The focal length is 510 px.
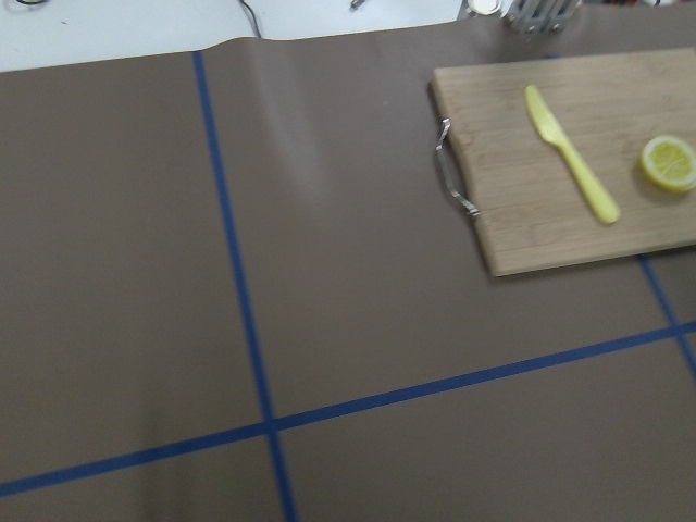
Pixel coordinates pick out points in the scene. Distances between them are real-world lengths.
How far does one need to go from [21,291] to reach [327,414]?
293 mm

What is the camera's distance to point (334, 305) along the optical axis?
46.8 cm

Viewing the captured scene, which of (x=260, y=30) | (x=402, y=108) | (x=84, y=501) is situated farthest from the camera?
(x=260, y=30)

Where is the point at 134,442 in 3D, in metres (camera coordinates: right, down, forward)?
(-0.176, 0.147, 0.416)

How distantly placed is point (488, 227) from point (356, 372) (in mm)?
189

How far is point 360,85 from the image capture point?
1.804ft

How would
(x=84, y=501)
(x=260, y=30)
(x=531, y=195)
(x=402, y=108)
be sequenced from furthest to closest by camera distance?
(x=260, y=30), (x=402, y=108), (x=531, y=195), (x=84, y=501)

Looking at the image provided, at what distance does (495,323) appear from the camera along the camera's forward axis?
47.5 centimetres

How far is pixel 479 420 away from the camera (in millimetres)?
445

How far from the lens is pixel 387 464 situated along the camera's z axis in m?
0.426

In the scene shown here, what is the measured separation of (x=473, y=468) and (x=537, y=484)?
0.186ft

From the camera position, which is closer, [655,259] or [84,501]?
[84,501]

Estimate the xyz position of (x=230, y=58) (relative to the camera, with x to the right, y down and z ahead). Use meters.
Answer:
(-0.128, -0.222, 0.546)

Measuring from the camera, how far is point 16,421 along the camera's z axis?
1.358 feet

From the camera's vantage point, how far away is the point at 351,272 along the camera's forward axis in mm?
480

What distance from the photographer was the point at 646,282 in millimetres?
503

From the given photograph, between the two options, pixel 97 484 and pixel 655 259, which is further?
pixel 655 259

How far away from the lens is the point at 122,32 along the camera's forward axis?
67.3cm

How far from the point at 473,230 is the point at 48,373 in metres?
0.407

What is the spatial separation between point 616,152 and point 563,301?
175mm

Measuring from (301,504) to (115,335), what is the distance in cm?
21.5

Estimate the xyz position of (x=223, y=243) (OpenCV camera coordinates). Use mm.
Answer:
(-118, -20, 479)
